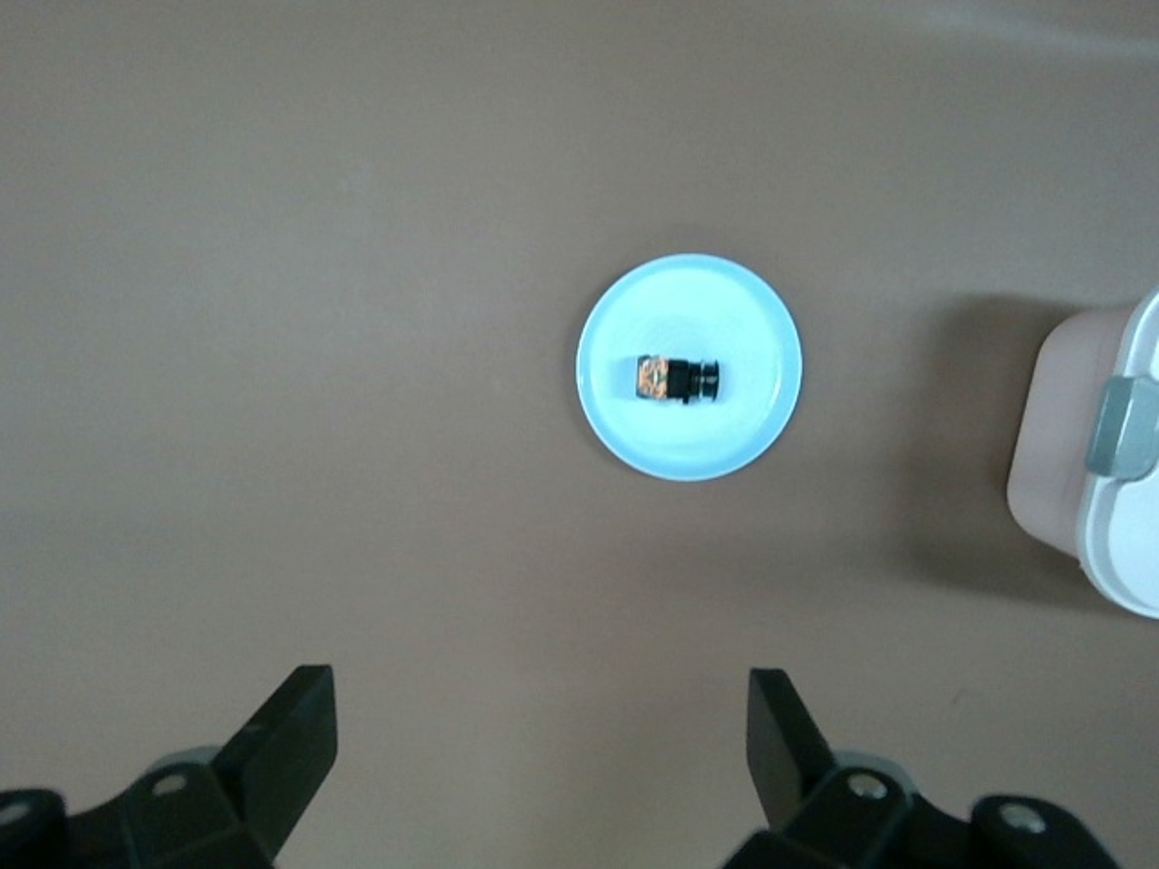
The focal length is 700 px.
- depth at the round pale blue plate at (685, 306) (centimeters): 59
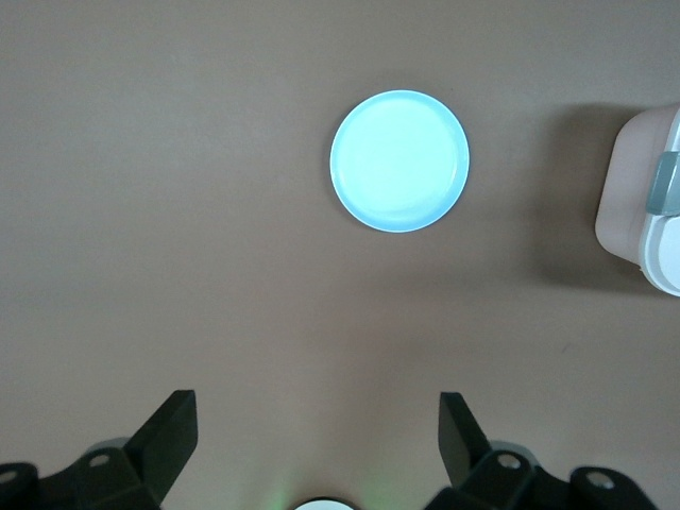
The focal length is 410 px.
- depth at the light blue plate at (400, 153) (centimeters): 56
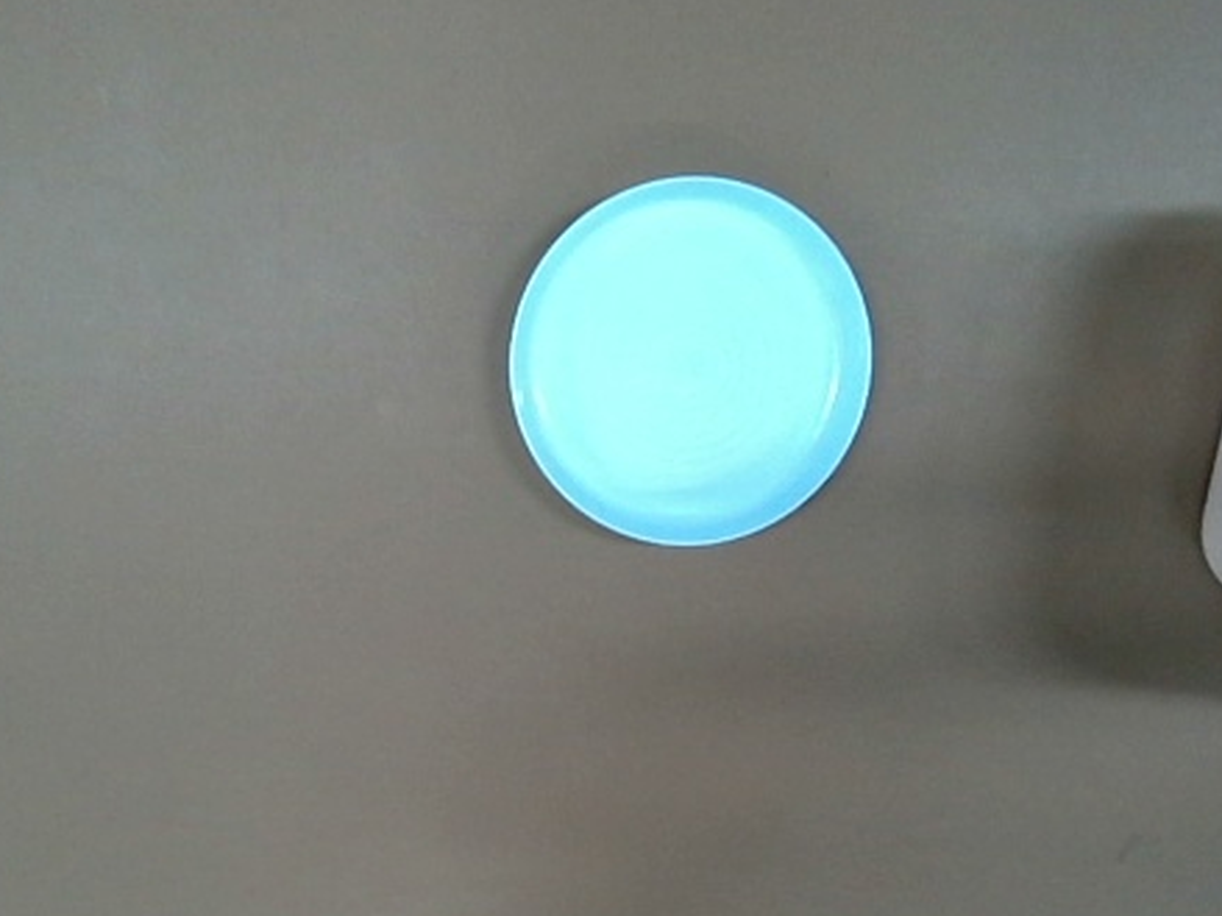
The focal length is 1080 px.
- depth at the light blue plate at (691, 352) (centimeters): 57
